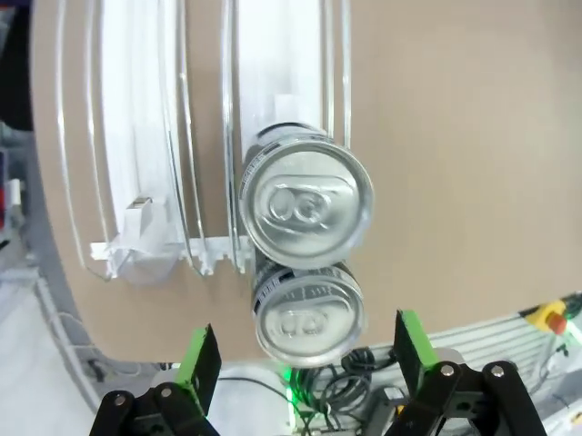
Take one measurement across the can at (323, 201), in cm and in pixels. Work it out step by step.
Actual span ≈ 5.4 cm
Opposite edges: (241, 184), (371, 211)
Span in the image = √((371 - 241)² + (211 - 184)²) = 133 px
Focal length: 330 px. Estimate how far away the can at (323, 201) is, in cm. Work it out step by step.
Depth = focal length × actual span / span in the image = 330 × 5.4 / 133 = 13.4 cm
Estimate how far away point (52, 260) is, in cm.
117.9
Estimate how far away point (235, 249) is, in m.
0.287
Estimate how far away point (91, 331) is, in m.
0.308
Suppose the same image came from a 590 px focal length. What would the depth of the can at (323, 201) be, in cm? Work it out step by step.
Depth = focal length × actual span / span in the image = 590 × 5.4 / 133 = 24.0 cm
